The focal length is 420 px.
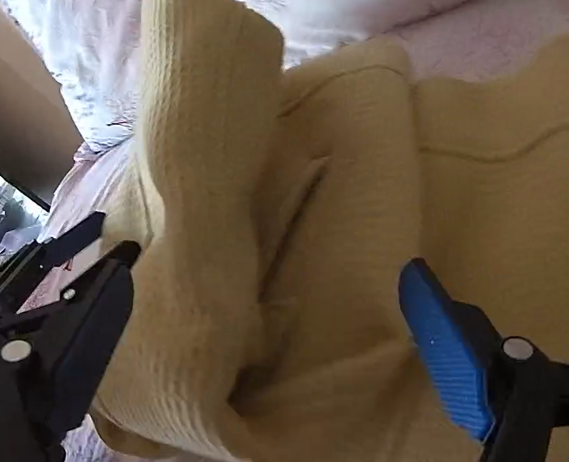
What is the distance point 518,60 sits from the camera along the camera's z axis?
11.07 inches

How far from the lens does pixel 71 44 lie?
526 millimetres

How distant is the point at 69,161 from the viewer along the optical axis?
3.401ft

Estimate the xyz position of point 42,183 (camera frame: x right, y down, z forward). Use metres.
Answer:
(-0.705, -0.117, 1.060)

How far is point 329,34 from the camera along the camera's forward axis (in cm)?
40.9

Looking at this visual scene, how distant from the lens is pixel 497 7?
1.044ft

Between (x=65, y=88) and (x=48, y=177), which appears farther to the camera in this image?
(x=48, y=177)

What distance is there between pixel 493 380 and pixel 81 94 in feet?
2.266

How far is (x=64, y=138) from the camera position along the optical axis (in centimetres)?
95.6

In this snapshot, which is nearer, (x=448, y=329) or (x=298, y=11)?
(x=448, y=329)

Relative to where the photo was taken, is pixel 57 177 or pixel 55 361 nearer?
pixel 55 361

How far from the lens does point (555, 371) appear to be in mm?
71

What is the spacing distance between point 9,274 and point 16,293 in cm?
2.7

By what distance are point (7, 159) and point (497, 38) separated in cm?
122.0

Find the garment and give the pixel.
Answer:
(200, 207)

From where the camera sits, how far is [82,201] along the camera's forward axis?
0.665 meters

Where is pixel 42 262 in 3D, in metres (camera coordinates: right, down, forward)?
(-0.171, 0.029, 0.260)

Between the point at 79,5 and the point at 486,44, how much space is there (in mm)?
524
